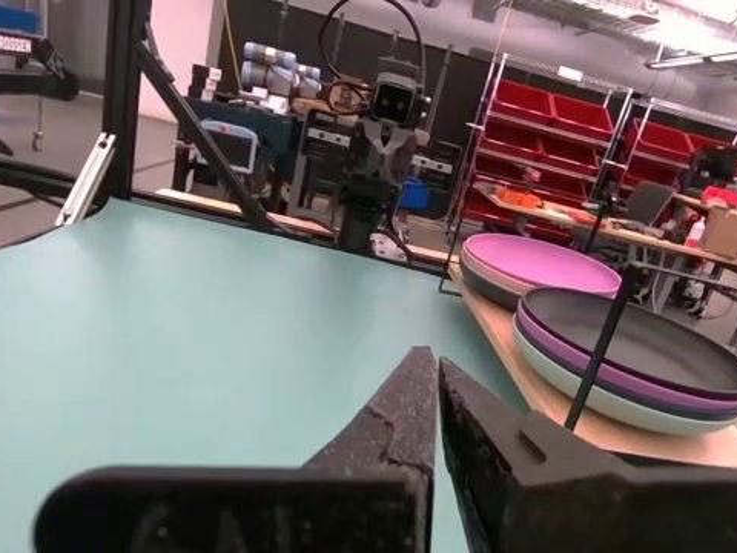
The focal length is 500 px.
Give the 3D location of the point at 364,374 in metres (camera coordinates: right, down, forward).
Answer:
(-0.003, 0.088, 0.449)

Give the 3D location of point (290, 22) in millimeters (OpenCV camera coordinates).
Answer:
(-523, -1718, 3367)

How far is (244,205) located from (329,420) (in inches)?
17.10

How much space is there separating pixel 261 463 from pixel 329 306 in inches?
10.37

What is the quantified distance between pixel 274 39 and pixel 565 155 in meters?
2.40

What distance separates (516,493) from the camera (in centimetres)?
5.7

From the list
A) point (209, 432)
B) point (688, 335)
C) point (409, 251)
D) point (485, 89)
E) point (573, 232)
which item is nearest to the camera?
point (209, 432)

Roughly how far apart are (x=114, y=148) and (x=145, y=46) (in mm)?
142

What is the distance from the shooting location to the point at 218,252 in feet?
2.10

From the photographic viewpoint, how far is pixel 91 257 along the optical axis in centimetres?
54.0

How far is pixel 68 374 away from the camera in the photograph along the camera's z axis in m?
0.36

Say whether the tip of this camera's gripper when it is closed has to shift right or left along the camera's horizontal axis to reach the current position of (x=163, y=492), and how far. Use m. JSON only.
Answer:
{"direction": "left", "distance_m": 0.028}

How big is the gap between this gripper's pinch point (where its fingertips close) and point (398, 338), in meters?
0.42

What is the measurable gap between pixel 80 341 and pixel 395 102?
0.41 meters

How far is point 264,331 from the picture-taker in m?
0.48

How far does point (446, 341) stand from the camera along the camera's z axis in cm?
55.4

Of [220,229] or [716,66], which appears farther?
[716,66]

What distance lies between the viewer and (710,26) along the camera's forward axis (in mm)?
4015

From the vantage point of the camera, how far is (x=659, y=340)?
0.48 metres

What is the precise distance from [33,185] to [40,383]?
20.05 inches

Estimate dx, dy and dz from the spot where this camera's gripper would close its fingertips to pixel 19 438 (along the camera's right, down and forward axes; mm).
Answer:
(-219, 76, 185)

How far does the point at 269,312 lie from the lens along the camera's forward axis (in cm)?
51.8

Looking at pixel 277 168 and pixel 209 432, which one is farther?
pixel 277 168

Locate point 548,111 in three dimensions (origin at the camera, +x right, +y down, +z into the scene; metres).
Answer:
(1.429, -1.307, 3.894)

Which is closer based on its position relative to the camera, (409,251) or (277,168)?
(409,251)

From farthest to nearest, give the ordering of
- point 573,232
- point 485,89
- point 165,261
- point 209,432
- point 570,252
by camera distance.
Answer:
point 485,89
point 573,232
point 570,252
point 165,261
point 209,432

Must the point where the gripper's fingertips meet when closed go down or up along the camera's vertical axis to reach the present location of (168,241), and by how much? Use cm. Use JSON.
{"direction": "up", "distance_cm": 6.3}
